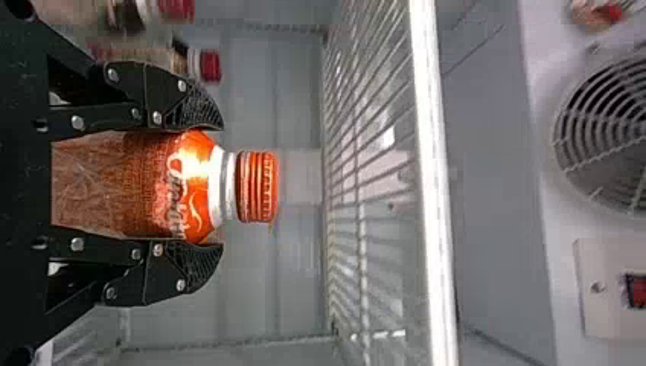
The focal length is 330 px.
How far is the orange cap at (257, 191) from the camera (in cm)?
15.6
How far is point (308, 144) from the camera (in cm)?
53.4
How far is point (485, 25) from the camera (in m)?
0.440
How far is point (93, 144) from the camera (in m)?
0.138
